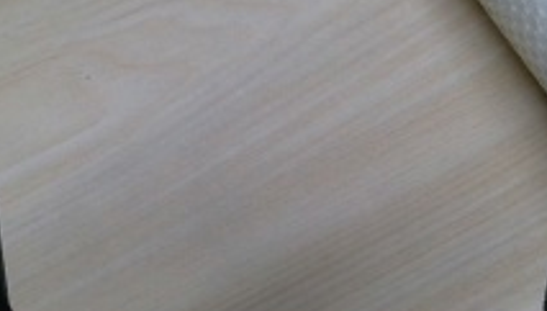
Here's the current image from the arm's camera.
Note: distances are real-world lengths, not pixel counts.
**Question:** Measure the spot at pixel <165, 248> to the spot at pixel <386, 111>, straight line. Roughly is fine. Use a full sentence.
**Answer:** Taking depth into account, the spot at pixel <165, 248> and the spot at pixel <386, 111> are 0.08 m apart.

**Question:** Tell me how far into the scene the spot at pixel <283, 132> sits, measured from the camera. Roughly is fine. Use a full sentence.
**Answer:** Relative to the camera, the spot at pixel <283, 132> sits at a depth of 0.18 m.

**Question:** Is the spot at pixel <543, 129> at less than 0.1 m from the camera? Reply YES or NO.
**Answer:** NO

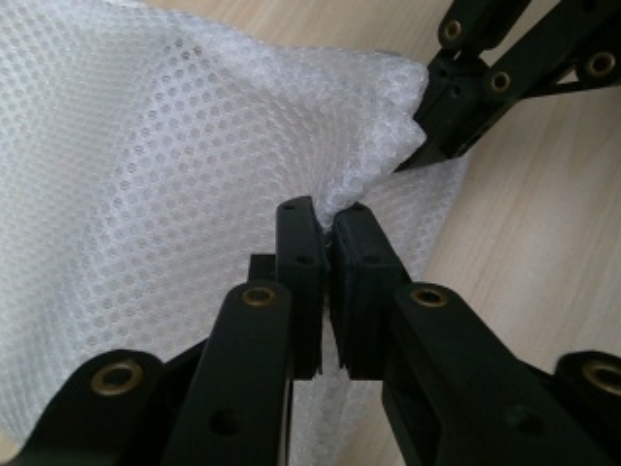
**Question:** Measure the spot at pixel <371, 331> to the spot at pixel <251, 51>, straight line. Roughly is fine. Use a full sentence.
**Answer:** Taking depth into account, the spot at pixel <371, 331> and the spot at pixel <251, 51> are 0.10 m apart.

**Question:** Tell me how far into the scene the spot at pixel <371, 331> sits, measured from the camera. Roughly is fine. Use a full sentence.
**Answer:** Relative to the camera, the spot at pixel <371, 331> sits at a depth of 0.08 m.

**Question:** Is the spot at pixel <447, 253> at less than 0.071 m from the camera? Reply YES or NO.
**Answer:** NO

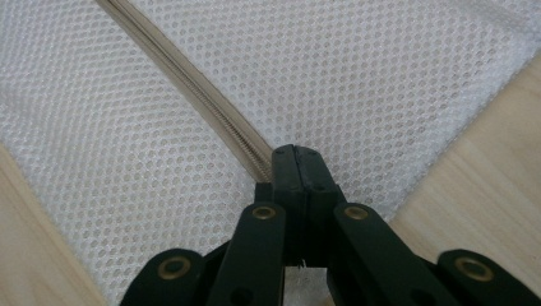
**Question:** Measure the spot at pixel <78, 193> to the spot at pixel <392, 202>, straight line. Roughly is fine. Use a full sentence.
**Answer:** Taking depth into account, the spot at pixel <78, 193> and the spot at pixel <392, 202> are 0.13 m apart.

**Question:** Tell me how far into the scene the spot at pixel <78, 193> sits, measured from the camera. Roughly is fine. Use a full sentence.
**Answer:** Relative to the camera, the spot at pixel <78, 193> sits at a depth of 0.12 m.

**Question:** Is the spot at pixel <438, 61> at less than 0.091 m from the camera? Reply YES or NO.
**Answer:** NO

